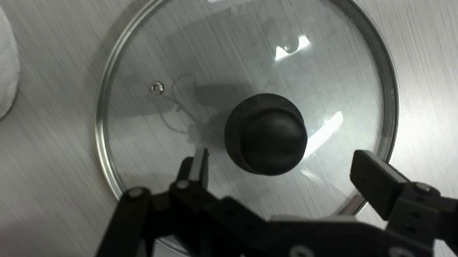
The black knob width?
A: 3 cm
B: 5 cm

B

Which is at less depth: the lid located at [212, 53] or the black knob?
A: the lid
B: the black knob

B

